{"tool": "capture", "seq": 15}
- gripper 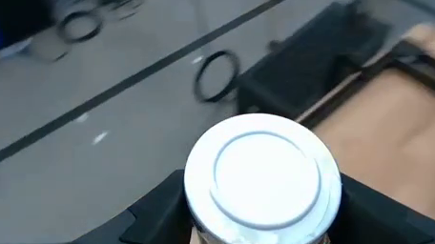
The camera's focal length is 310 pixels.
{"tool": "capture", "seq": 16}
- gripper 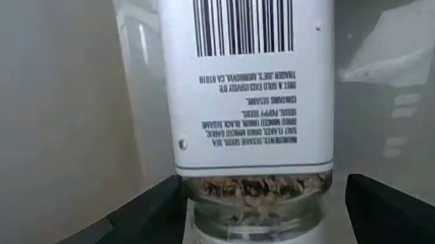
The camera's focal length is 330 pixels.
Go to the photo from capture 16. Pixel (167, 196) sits 89 mm from the camera.
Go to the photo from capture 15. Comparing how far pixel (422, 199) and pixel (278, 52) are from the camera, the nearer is pixel (422, 199).
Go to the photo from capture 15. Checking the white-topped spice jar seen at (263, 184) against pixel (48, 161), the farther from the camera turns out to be pixel (48, 161).
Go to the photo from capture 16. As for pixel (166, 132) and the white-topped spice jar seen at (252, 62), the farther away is pixel (166, 132).
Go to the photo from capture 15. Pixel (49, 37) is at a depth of 2003 mm.
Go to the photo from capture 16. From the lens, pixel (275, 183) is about 87 mm away.
